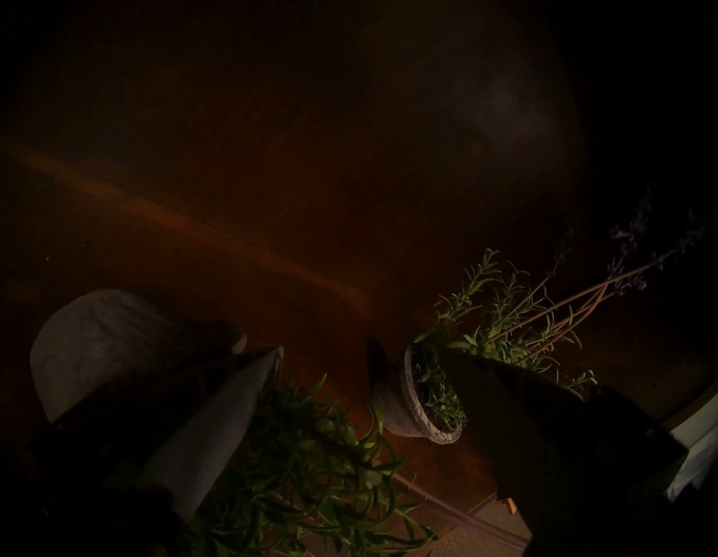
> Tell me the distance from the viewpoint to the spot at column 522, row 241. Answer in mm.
346 mm
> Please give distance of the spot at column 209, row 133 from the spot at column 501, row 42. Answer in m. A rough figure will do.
0.21 m
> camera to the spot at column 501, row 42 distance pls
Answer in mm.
156 mm
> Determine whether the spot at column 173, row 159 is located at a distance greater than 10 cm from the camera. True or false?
True
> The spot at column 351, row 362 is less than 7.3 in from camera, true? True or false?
False
